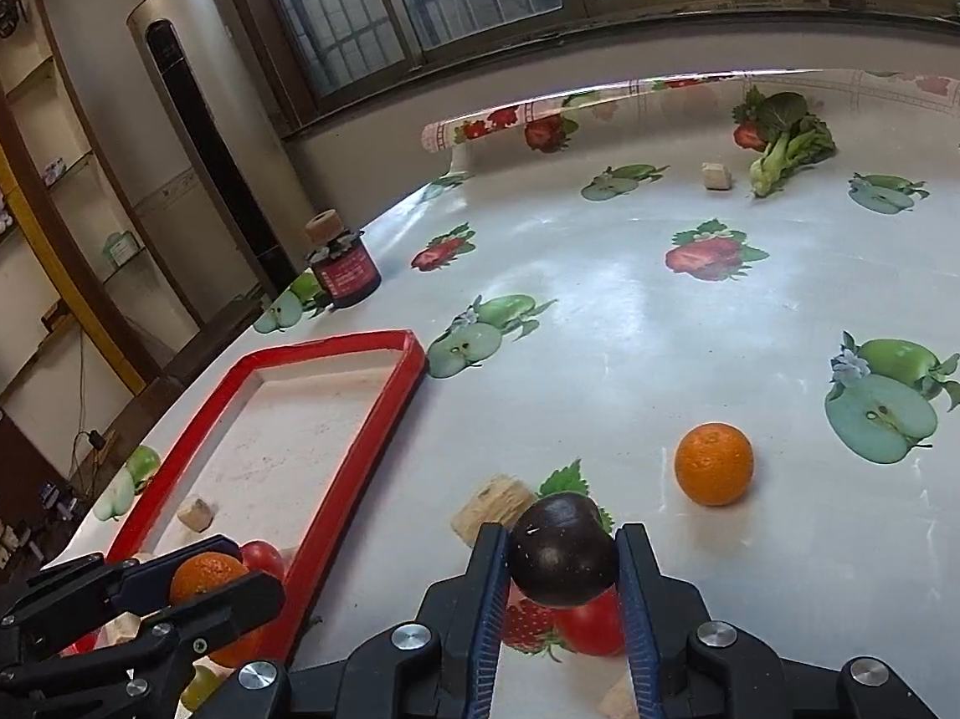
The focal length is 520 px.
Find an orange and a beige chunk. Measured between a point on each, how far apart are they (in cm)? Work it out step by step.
Orange: pixel (714, 458), depth ≈ 20.0 cm
Beige chunk: pixel (505, 496), depth ≈ 21.7 cm
Difference across the image ≈ 8.7 cm
Depth difference = 21.7 - 20.0 = 1.7 cm
Distance = √(difference across the image² + depth difference²) = √(8.7² + 1.7²) = 8.9 cm
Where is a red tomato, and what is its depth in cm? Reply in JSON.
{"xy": [593, 628], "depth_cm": 17.0}
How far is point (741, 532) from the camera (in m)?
0.201
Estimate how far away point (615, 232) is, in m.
0.412
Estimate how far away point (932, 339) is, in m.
0.237
